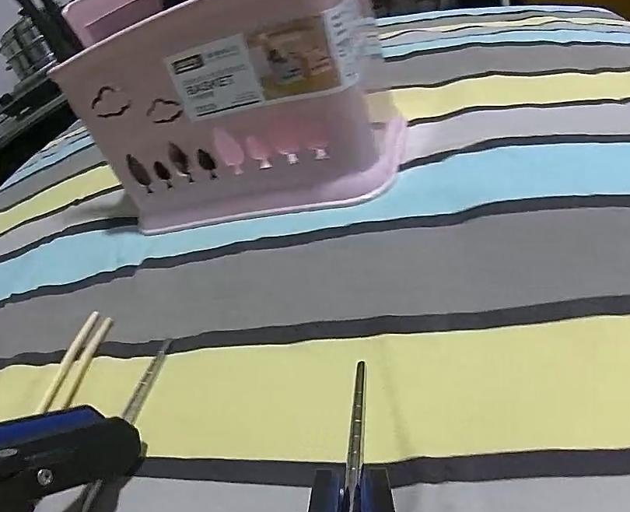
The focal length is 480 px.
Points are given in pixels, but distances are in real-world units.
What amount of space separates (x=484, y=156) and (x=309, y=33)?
98mm

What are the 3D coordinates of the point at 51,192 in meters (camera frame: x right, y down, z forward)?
(-0.236, -0.069, 0.386)

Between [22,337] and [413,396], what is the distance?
0.710ft

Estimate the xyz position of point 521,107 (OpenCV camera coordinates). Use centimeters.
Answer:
(11.1, -8.8, 24.1)

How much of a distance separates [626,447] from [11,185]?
0.594 metres

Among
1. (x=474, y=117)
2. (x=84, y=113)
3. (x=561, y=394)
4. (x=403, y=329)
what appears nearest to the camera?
(x=561, y=394)

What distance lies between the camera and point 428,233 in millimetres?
183

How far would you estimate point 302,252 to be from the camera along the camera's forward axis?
7.82 inches

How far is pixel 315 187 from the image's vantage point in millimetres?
220

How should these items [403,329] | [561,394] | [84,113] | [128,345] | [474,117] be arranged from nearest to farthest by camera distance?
[561,394] → [403,329] → [128,345] → [84,113] → [474,117]

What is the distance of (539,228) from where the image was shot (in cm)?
16.6

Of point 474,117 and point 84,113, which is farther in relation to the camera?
point 474,117

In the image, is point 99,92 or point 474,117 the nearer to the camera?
point 99,92

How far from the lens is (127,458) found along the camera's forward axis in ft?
0.458

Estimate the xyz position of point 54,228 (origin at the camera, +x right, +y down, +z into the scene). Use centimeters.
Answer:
(-19.3, -3.0, 32.0)

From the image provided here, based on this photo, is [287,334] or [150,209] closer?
[287,334]

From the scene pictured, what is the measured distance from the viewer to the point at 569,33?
327mm

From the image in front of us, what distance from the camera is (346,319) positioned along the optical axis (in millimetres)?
163

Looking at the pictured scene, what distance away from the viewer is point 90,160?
40.3 centimetres

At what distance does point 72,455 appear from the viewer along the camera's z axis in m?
0.121

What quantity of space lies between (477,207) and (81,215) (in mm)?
266

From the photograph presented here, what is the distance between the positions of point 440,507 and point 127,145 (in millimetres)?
214

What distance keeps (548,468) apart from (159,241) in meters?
0.210
